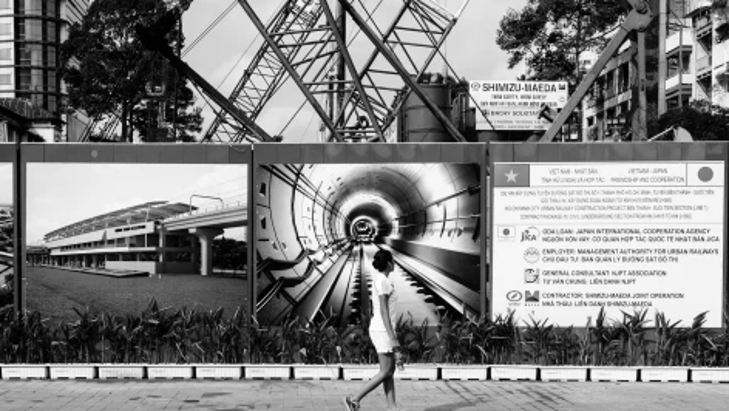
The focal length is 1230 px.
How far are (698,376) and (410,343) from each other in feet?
12.3

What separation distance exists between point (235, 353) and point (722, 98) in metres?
57.9

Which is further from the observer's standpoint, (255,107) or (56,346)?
(255,107)

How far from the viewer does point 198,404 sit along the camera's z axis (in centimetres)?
1319

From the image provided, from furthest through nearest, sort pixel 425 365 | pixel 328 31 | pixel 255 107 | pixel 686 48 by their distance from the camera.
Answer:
pixel 686 48 → pixel 255 107 → pixel 328 31 → pixel 425 365

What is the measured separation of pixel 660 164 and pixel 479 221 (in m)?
2.54

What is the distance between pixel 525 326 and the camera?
1650cm

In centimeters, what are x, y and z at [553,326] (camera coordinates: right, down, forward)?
(252, 161, 1630)

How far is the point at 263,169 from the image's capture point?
16.8m

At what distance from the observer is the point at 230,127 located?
160 ft

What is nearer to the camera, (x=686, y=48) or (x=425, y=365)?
(x=425, y=365)

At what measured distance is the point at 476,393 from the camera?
1426 cm

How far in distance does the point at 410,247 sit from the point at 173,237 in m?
3.21

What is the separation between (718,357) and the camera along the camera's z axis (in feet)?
52.4

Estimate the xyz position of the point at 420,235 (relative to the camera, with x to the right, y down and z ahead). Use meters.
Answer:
(0.77, 0.41, 16.79)

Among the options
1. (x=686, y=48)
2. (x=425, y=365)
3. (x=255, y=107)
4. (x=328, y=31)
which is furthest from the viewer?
(x=686, y=48)

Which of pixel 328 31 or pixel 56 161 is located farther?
pixel 328 31

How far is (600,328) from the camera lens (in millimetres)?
16055

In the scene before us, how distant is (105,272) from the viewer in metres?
16.6

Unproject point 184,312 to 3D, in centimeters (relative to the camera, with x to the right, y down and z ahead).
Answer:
(-241, 144, 1657)

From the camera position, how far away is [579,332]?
54.2 ft

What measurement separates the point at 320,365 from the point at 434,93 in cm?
2199

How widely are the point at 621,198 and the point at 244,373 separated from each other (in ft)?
18.1
